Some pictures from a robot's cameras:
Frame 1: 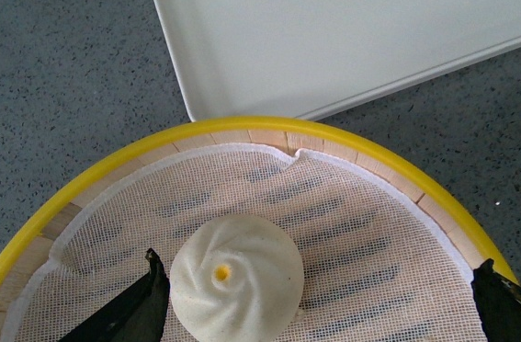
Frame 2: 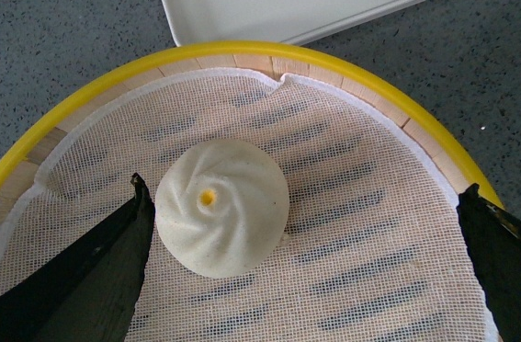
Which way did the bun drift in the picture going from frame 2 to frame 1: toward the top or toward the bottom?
Toward the bottom

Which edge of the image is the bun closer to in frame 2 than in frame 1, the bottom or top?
Top

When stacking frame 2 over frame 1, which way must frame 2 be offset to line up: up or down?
Down

